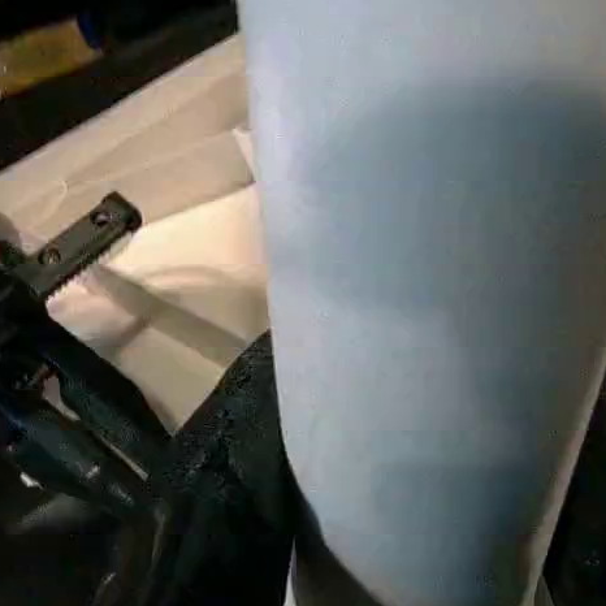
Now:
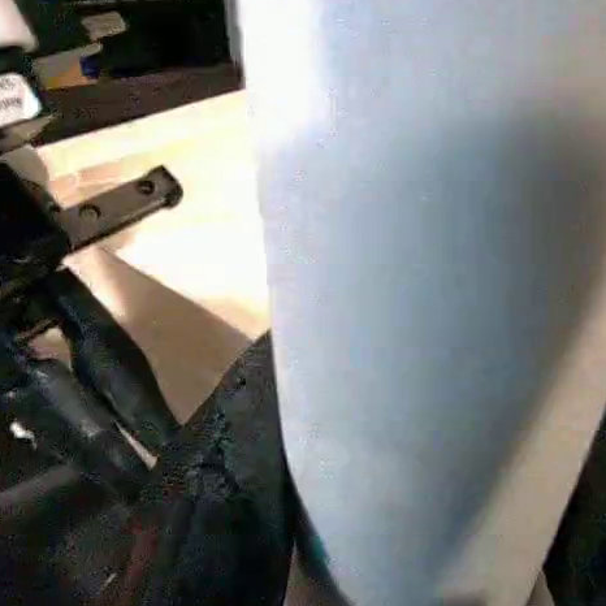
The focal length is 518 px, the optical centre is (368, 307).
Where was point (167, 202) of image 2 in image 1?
[127, 227]
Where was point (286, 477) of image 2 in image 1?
on the gripper
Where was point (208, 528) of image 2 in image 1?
on the gripper
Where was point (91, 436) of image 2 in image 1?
[90, 475]
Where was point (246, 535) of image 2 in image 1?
on the gripper
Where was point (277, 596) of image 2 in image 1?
on the gripper
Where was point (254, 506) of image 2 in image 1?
on the gripper
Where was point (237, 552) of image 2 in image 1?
on the gripper
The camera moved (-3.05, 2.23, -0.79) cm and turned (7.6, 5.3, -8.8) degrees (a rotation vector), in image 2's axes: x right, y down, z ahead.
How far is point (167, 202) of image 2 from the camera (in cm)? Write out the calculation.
In image 1: (127, 227)
Lens distortion: small
With the camera's turn undone = (127, 227) rotated by (-7.6, -5.3, 8.8) degrees = (81, 253)
Disparity in x = 81 - 167 = -86 px
Pixels from centre = 81 - 368 = -287 px
Depth = (focal length × move right - pixels from centre × move ahead) / disparity = (518 × (-3.05) - (-287) × (-0.79)) / (-86) = (-1579.9 - 226.73) / (-86) = -1806.63 / (-86) = 21.0 cm
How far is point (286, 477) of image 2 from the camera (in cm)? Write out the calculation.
In image 1: it moves with the camera, so can't triangulate
Estimated depth ≈ 7.3 cm
